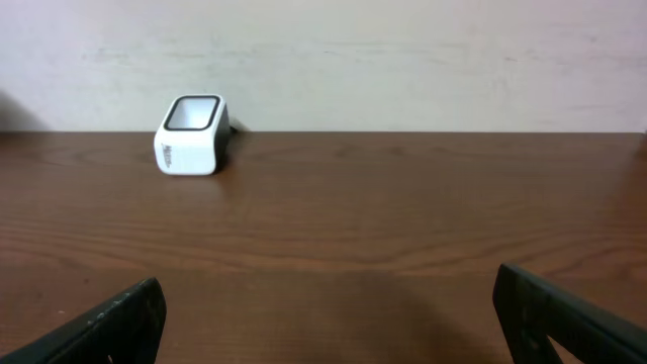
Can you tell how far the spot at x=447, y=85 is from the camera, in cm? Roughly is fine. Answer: 54 centimetres
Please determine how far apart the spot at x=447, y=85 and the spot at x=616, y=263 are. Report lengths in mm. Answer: 333 millimetres
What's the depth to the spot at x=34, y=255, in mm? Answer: 345 millimetres
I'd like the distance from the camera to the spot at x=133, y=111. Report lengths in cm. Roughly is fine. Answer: 60 centimetres
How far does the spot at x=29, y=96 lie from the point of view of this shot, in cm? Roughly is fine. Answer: 60 centimetres
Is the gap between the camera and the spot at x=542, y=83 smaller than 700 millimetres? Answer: Yes
